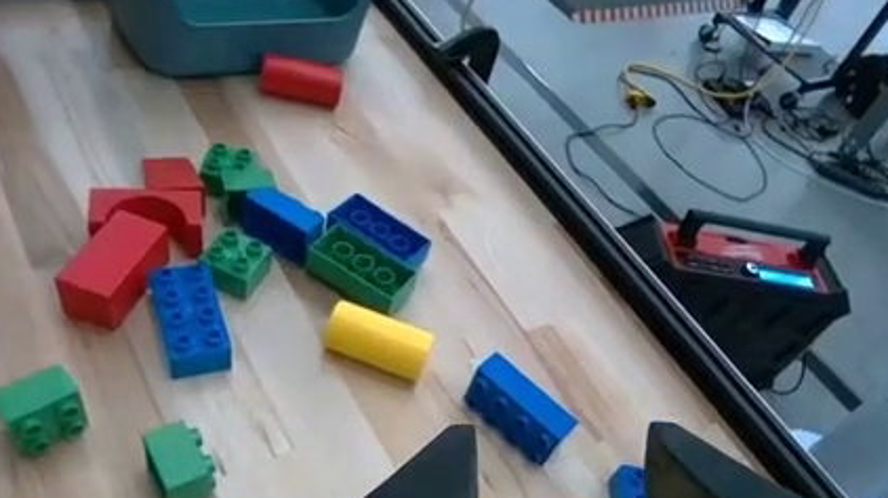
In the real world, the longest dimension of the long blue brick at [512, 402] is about six centimetres.
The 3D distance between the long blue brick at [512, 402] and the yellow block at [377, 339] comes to nine centimetres.
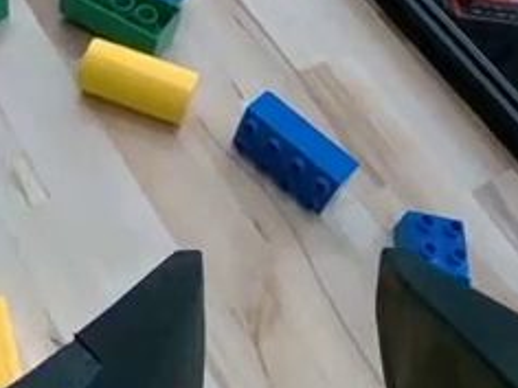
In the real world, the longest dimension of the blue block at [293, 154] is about six centimetres.
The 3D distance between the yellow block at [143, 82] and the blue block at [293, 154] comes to nine centimetres.
